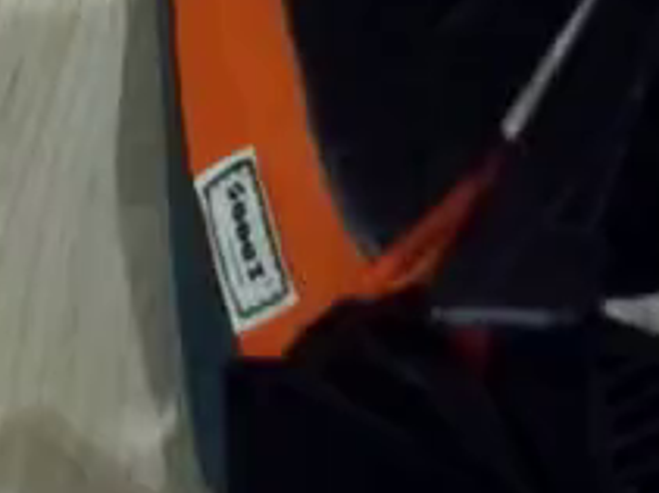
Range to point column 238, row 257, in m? Around 0.238 meters
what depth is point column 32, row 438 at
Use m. Around 0.265 meters
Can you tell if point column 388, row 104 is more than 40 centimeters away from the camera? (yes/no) No
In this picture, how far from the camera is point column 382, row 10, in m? Around 0.169 meters
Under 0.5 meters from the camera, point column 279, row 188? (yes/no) Yes
